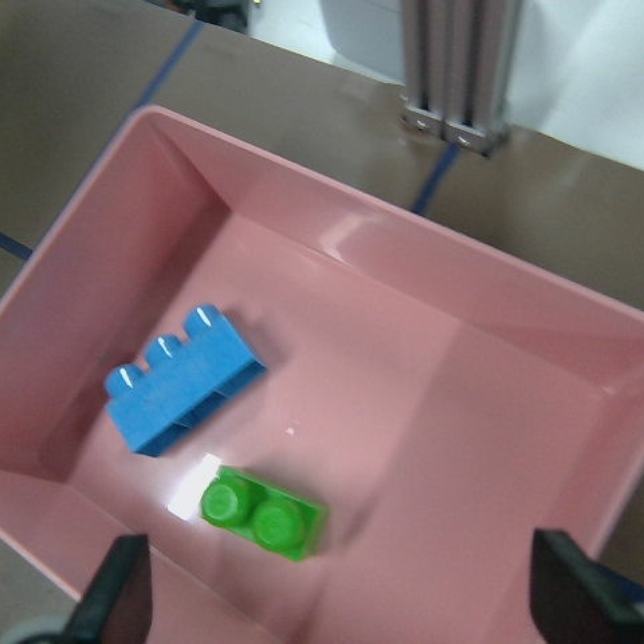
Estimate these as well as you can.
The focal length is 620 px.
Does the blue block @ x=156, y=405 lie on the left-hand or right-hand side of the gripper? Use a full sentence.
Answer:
For alignment with the blue block @ x=156, y=405, the direction of travel is left.
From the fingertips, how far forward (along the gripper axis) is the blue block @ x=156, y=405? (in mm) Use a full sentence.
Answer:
Projected onto the approach axis, the distance from the fingertips to the blue block @ x=156, y=405 comes to 225 millimetres.
